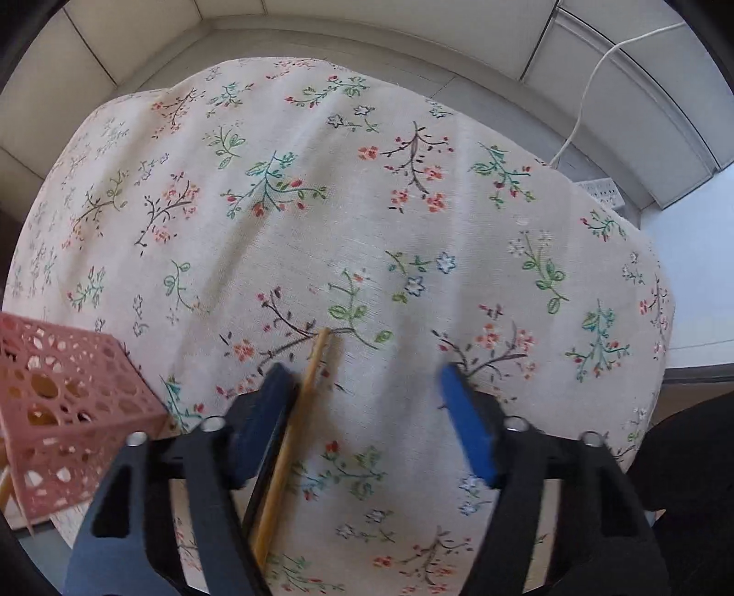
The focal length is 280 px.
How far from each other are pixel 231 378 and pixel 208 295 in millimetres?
42

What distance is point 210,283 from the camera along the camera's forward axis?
123 mm

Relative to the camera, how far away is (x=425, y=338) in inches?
4.70

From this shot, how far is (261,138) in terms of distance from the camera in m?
0.138

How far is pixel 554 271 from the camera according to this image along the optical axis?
4.91 inches

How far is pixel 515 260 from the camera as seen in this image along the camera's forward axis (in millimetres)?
126

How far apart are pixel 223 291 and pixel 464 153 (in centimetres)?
14.5

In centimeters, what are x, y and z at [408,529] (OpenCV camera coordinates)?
(2.0, 11.1, 10.2)

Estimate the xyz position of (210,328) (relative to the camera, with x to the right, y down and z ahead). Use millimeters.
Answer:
(-74, 13, 120)

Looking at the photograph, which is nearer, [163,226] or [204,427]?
[204,427]

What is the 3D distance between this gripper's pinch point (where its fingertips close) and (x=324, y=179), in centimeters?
9.8

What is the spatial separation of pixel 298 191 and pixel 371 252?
49 mm

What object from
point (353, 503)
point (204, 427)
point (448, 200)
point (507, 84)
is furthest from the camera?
point (507, 84)

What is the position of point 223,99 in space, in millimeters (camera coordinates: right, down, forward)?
(-107, -149, 151)

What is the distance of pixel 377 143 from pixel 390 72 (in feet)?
1.830

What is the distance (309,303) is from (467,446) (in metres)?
0.086

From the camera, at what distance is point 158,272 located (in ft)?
0.413

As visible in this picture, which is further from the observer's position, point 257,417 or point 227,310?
point 227,310

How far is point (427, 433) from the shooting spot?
11.2cm

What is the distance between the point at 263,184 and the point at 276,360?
0.089m

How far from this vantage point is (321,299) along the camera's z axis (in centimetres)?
12.2

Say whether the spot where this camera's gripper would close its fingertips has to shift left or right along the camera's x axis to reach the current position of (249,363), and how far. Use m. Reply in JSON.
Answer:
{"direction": "left", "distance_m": 0.052}

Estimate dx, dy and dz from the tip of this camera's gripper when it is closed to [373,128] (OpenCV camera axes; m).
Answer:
(0.004, -0.132, 0.008)

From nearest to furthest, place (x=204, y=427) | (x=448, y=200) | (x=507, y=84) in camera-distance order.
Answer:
1. (x=204, y=427)
2. (x=448, y=200)
3. (x=507, y=84)

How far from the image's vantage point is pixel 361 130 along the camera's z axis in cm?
13.8

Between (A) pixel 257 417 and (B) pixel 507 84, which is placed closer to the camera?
(A) pixel 257 417

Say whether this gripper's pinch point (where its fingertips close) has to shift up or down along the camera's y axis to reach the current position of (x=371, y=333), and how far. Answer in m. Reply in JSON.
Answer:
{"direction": "up", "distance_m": 0.021}
